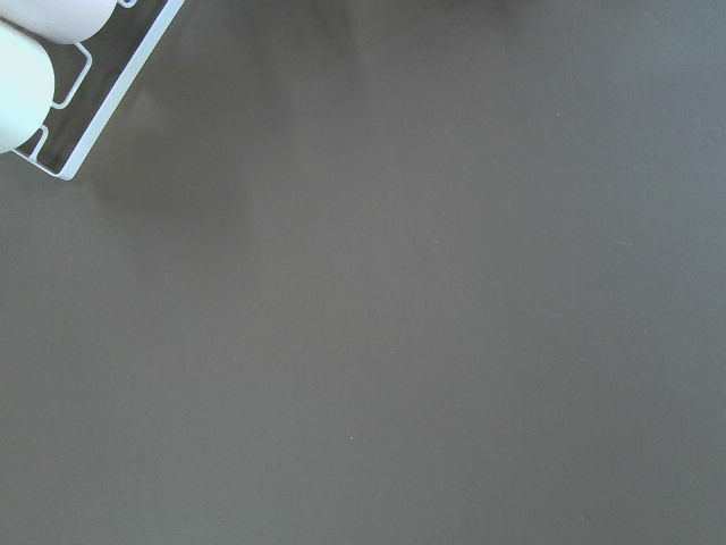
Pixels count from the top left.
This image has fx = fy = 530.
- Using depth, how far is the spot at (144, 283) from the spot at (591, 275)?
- That's roughly 0.307m.
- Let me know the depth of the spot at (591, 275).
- About 0.357m.
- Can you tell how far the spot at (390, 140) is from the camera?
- Its depth is about 0.365m.
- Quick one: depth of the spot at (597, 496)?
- Somewhere near 0.351m.
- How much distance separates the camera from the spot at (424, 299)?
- That's 0.361m.
